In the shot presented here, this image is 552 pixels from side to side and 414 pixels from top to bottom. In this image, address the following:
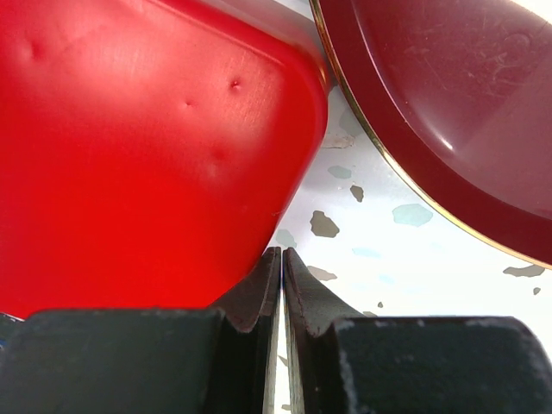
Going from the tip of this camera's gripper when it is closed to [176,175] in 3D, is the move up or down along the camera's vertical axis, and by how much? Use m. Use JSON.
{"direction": "up", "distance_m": 0.030}

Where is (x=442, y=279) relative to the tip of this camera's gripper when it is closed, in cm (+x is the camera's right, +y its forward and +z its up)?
(9.3, 4.5, -2.0)

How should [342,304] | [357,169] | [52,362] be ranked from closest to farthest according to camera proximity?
[52,362] → [342,304] → [357,169]

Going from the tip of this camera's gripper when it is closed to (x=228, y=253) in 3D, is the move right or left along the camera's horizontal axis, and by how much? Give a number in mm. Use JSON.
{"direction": "left", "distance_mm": 19}

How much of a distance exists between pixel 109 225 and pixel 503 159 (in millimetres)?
163

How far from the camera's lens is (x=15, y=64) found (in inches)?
3.84

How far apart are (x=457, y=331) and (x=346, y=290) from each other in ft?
0.618

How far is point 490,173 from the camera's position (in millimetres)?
149

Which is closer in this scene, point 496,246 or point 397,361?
point 397,361

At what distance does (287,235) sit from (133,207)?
98 mm

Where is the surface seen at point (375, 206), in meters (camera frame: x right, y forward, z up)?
(0.048, 0.176, 0.003)

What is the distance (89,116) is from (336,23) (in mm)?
86

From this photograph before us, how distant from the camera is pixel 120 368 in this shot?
0.031 m

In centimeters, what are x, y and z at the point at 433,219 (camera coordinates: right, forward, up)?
(7.7, 17.3, -0.4)

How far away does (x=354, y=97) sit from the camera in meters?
0.119

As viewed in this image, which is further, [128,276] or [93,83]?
[128,276]

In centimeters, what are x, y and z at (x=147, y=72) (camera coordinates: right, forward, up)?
(-3.8, 9.5, 4.0)

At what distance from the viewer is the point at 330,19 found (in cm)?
11.1

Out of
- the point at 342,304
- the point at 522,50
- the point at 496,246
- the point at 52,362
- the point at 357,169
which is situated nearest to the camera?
the point at 52,362

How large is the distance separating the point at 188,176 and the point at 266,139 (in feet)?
0.096

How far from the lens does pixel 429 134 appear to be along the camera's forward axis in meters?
0.145

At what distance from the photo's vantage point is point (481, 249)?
177mm

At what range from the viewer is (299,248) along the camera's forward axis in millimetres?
204

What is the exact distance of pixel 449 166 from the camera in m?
0.151

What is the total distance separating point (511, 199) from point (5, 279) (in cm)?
23.7

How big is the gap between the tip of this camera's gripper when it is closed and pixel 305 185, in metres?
0.044

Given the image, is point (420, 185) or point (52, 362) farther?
point (420, 185)
